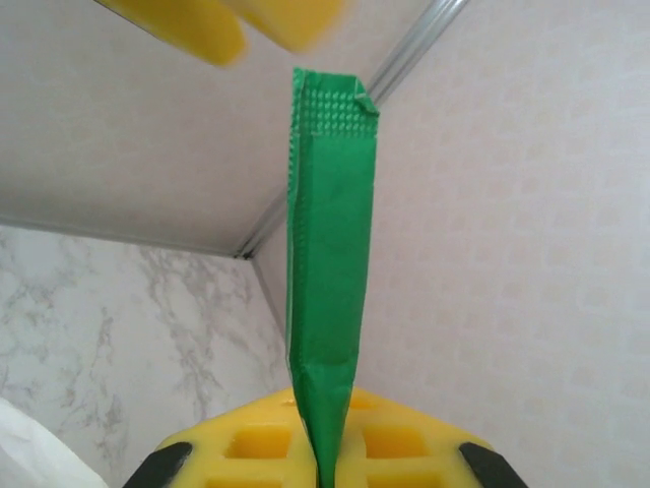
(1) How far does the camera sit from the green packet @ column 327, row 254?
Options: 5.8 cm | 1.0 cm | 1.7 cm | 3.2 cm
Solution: 5.8 cm
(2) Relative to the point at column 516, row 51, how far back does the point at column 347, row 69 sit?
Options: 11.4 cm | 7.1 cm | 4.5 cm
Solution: 11.4 cm
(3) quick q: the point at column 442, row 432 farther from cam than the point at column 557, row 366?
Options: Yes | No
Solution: No
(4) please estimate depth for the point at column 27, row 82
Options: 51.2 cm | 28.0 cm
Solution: 51.2 cm
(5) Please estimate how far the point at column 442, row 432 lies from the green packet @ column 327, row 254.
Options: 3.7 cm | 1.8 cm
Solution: 3.7 cm
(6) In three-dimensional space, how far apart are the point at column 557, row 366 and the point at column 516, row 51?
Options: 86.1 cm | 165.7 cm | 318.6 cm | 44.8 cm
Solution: 44.8 cm
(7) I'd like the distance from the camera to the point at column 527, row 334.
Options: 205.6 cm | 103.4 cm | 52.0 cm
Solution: 52.0 cm
